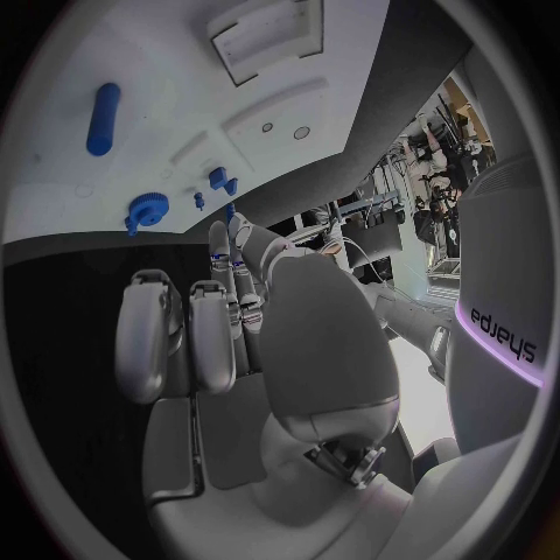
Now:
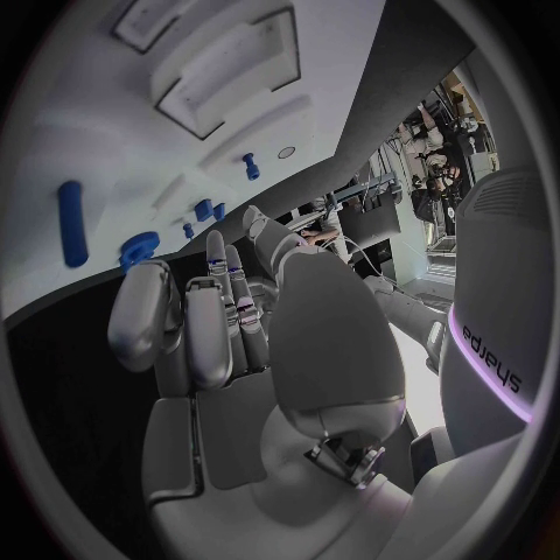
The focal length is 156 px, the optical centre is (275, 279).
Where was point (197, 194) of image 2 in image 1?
[215, 158]
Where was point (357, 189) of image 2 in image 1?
[361, 204]
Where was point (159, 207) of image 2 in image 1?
[176, 162]
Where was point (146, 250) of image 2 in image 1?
[154, 211]
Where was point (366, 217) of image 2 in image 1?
[369, 233]
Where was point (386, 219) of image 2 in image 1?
[389, 237]
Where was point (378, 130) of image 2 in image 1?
[385, 131]
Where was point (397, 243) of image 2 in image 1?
[398, 263]
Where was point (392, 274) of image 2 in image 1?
hidden
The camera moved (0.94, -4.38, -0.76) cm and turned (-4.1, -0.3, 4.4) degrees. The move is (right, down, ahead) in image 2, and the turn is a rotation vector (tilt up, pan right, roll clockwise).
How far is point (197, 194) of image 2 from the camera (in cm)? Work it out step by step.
Same point in image 1: (215, 158)
Lens distortion: too large to triangulate
Depth ≈ 16.6 cm
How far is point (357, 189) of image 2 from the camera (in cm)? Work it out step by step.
Same point in image 1: (361, 204)
Lens distortion: too large to triangulate
Depth ≈ 109.8 cm
